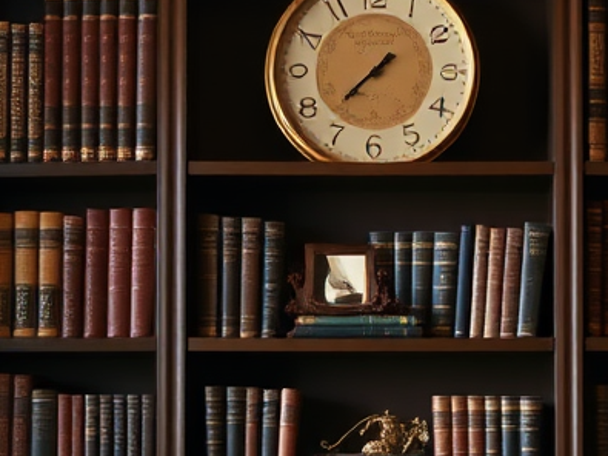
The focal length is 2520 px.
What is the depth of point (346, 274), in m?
6.629
